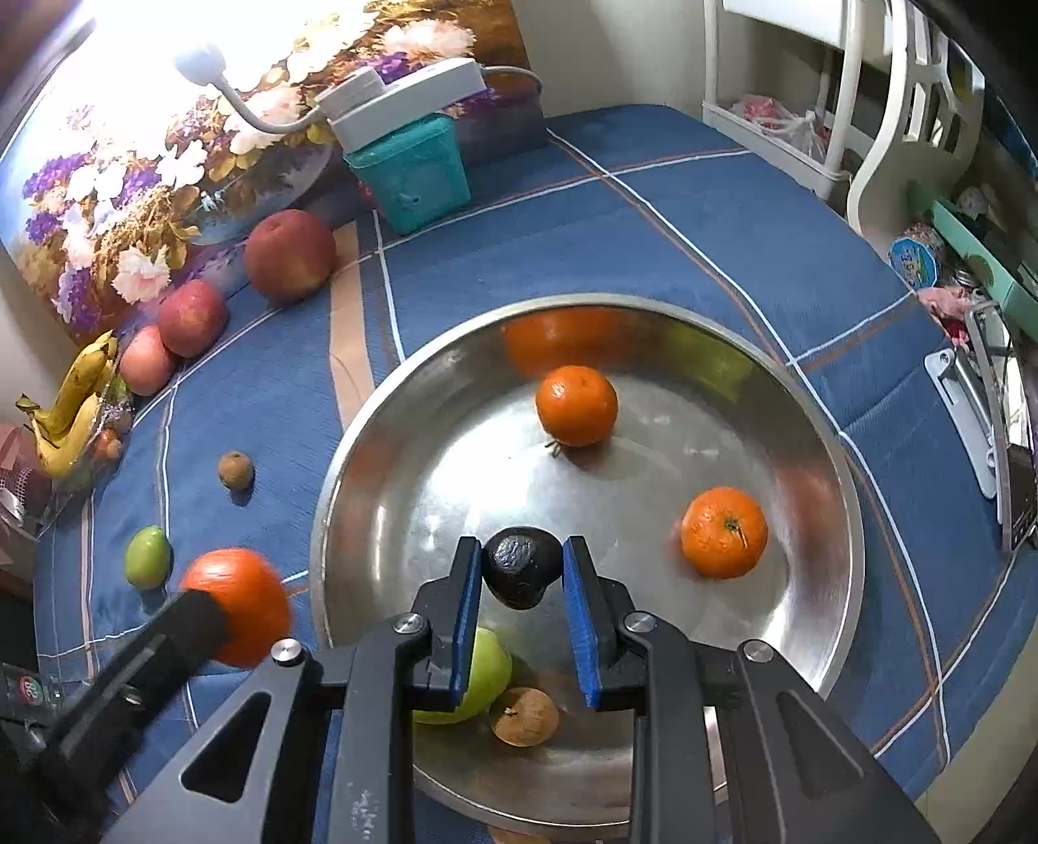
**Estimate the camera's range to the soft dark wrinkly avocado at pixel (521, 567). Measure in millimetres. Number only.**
117

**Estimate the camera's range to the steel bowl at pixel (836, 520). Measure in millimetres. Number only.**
123

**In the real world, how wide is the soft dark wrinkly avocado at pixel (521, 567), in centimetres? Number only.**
2.4

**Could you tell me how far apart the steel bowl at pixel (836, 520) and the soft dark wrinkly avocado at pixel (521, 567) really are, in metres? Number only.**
0.131

